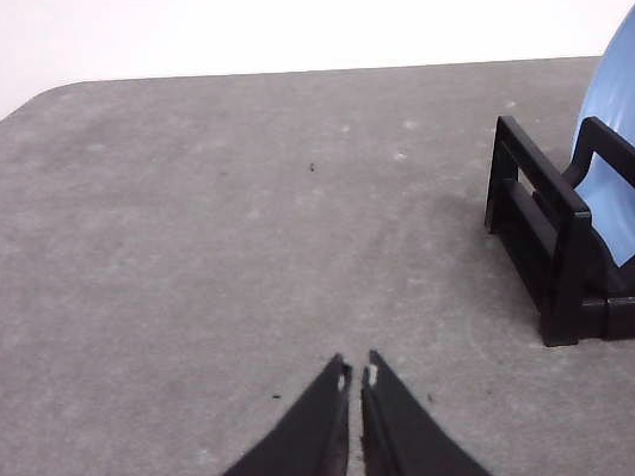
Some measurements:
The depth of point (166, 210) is 42.4 centimeters.
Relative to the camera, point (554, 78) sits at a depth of 61.0 centimeters.
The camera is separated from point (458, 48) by 67.5 centimeters.
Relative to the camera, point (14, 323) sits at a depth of 32.8 centimeters.
